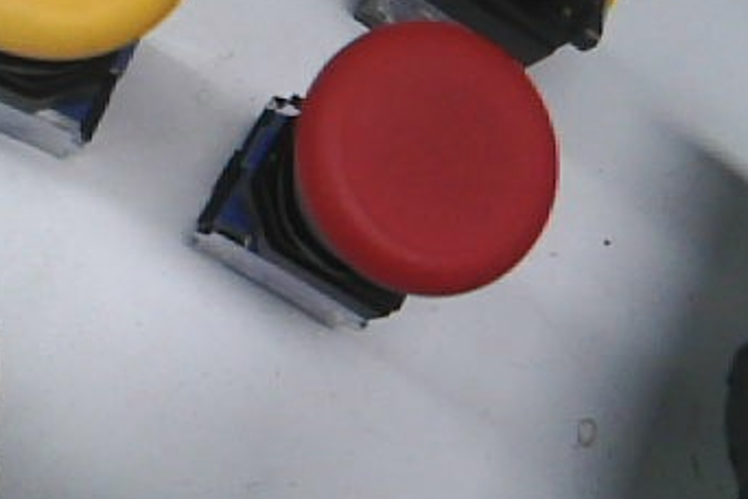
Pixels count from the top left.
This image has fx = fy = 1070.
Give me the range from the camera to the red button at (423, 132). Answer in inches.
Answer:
That's 5.7 inches.
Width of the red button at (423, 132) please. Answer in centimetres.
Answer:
My estimate is 3.7 centimetres.
